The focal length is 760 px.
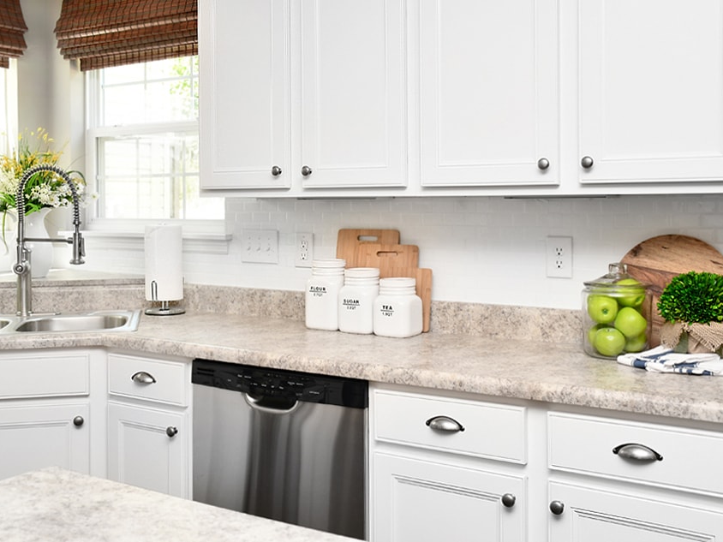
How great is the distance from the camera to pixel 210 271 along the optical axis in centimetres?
322

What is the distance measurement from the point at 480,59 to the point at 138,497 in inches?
62.2

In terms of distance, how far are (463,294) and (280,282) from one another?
2.59ft

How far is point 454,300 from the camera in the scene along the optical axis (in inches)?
104

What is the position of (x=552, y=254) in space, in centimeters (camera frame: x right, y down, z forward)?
(62, -5, 246)

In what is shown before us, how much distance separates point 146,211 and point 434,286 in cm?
156

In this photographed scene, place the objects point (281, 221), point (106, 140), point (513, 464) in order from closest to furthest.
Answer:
point (513, 464) < point (281, 221) < point (106, 140)

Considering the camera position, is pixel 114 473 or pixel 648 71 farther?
pixel 114 473

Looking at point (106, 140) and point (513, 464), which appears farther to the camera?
point (106, 140)

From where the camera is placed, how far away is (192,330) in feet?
8.82

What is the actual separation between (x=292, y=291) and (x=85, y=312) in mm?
888

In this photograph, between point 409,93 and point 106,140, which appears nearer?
point 409,93

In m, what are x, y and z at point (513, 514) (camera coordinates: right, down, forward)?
(0.38, 0.61, 1.92)

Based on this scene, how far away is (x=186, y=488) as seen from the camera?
2.46m

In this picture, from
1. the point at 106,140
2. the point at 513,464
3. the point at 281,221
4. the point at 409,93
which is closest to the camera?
the point at 513,464

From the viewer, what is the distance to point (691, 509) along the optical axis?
1.71m

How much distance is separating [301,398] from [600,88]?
3.89ft

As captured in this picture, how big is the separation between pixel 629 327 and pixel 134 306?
2028 millimetres

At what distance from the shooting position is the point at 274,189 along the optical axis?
8.60 feet

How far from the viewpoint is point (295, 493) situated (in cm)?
225

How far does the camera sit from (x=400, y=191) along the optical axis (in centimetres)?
237

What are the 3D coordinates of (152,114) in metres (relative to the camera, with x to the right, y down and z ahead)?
(-0.96, -0.72, 3.51)

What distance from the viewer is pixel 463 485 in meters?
1.98
